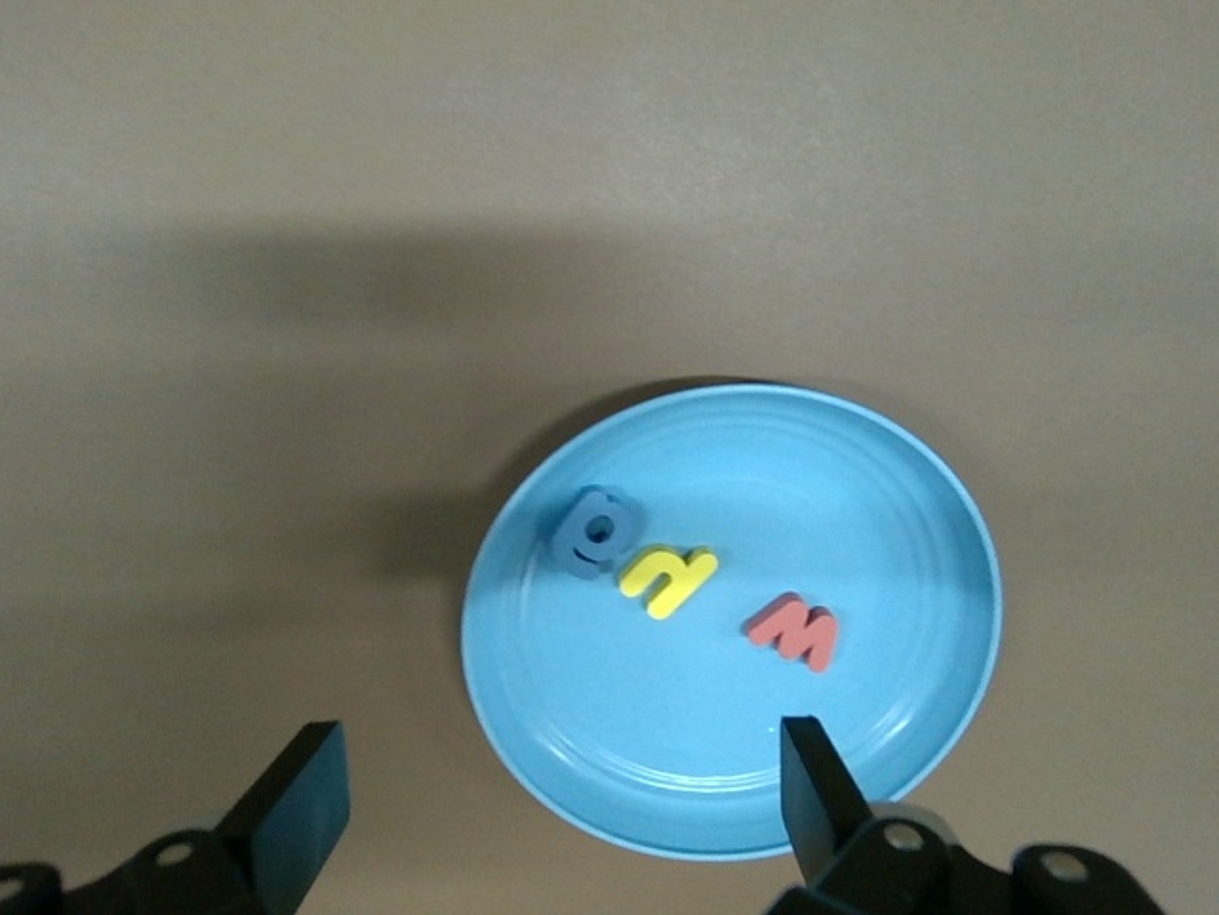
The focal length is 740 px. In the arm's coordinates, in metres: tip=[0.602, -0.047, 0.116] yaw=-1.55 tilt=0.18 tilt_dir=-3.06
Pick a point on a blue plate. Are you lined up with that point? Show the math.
Blue plate: pixel (637, 723)
Going straight down, the gripper lands at: (577, 538)
Error right in the picture ≈ 0.022 m
Error up in the picture ≈ -0.083 m
Picture right, in the arm's axes = (cos(yaw), sin(yaw)) = (cos(-1.55), sin(-1.55)) = (0.021, -1.000)
Picture up, in the arm's axes = (-sin(yaw), cos(yaw)) = (1.000, 0.021)
Move = error right × picture right + error up × picture up = 0.022 × (0.021, -1.000) + (-0.083) × (1.000, 0.021) = (-0.083, -0.024) m
Target = tip + move = (0.602, -0.047) + (-0.083, -0.024) = (0.519, -0.071) m
Distance to move = √((-0.083)² + (-0.024)²) = 0.086 m
Lined up (within 0.02 m)? 0.086 ≥ 0.02, so no
